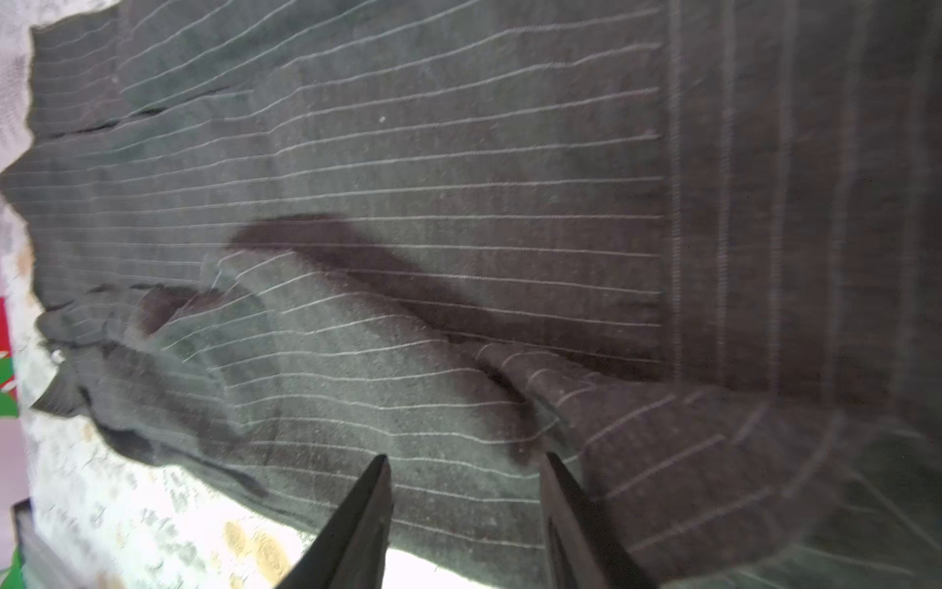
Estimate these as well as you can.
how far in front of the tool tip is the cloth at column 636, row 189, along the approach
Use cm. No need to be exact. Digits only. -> 5
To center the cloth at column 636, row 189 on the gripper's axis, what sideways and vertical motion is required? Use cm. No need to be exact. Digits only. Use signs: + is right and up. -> (+6, +6)
